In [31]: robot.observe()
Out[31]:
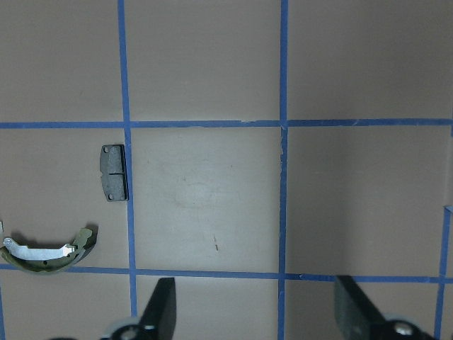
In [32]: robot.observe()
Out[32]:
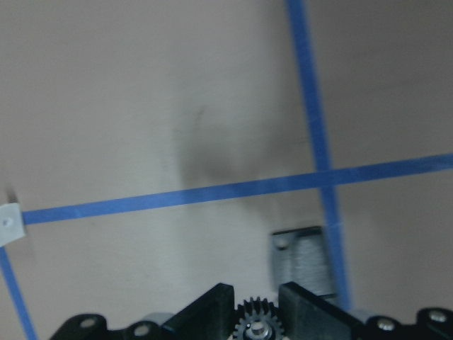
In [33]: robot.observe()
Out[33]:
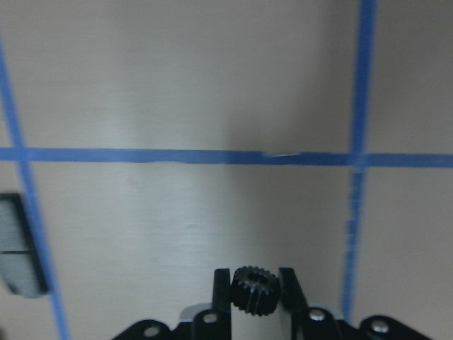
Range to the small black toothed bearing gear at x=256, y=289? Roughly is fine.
About 136 millimeters

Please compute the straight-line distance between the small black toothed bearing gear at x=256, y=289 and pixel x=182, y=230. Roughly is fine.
About 124 millimeters

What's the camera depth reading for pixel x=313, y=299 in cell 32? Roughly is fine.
About 119 millimeters

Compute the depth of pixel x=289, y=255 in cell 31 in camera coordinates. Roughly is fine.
About 510 millimeters

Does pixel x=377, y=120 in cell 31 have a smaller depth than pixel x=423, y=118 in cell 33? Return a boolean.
False

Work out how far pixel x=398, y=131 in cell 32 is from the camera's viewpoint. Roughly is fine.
About 195 millimeters

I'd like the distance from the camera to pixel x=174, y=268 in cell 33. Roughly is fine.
About 261 millimeters

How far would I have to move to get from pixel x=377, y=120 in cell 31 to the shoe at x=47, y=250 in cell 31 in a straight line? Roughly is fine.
About 543 millimeters

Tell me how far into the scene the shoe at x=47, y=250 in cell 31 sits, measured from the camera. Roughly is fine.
About 520 millimeters

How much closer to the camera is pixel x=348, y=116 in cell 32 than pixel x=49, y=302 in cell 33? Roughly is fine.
81 millimeters

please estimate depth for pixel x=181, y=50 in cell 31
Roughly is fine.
About 485 millimeters

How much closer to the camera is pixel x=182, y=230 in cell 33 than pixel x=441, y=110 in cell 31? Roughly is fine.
215 millimeters

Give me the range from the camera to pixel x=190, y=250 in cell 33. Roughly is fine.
About 256 millimeters

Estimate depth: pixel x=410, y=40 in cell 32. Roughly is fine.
About 184 millimeters

